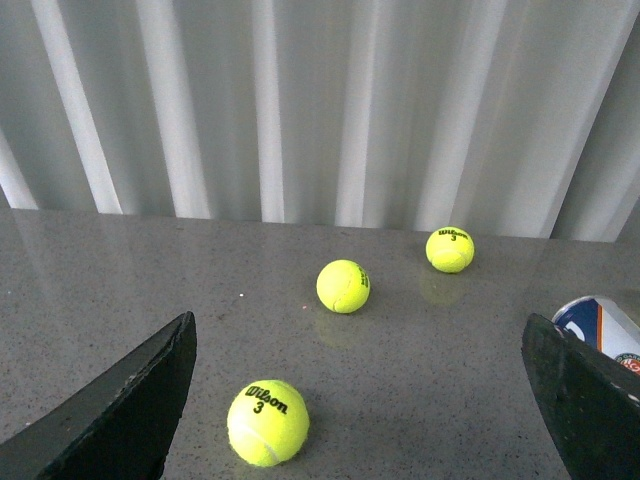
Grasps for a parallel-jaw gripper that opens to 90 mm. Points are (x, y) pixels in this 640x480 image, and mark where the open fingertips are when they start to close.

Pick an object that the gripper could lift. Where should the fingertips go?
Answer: [[423, 248], [476, 255]]

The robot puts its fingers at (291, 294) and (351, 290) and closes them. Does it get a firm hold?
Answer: No

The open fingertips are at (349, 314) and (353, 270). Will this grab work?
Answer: Yes

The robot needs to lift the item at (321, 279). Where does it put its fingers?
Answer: [[310, 284], [376, 295]]

